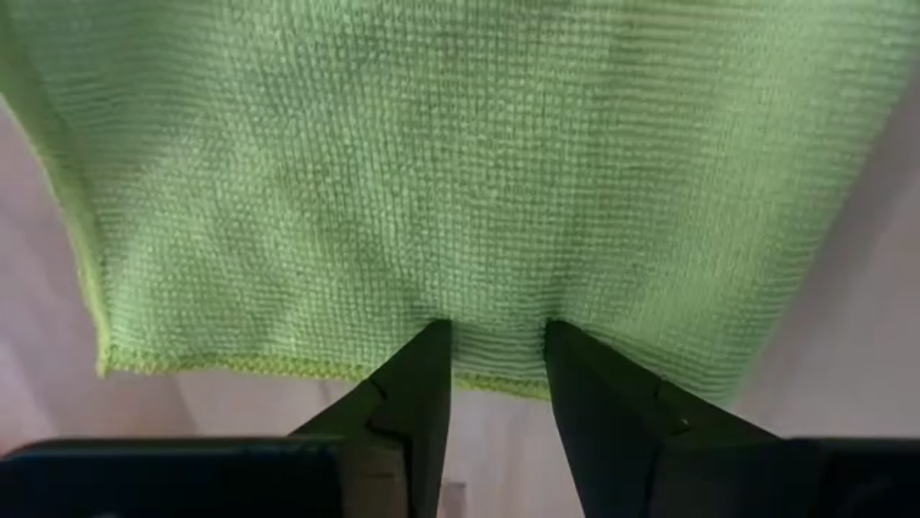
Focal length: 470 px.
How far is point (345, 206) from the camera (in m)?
0.101
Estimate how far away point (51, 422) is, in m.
0.135
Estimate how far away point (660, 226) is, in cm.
9.8
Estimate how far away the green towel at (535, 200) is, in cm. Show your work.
Real span ≈ 16.5 cm
Endpoints: (59, 200), (841, 200)
Apparent span = 841 − 59 = 782 px
Distance = focal length × real span / apparent span = 470 × 16.5 / 782 = 9.9 cm
